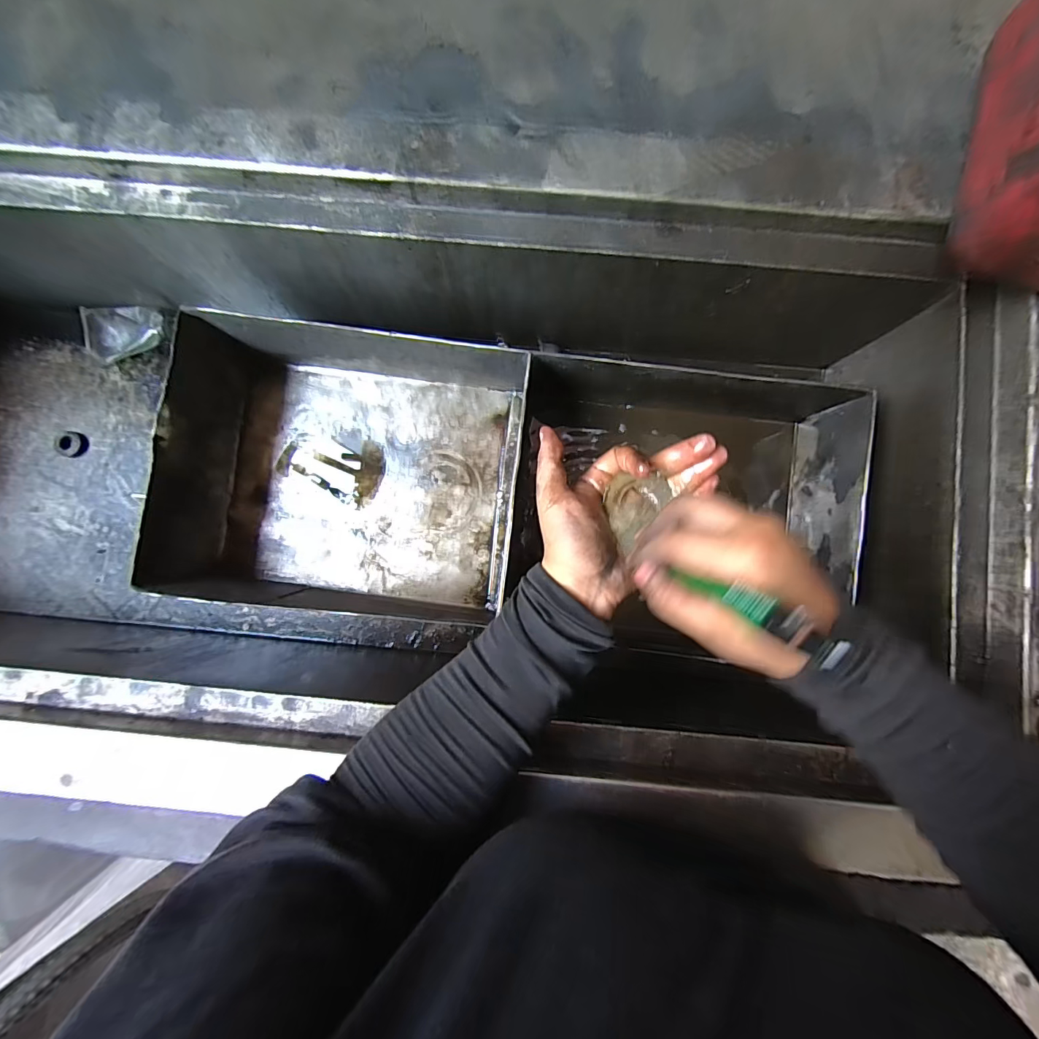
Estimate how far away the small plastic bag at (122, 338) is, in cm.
52.6
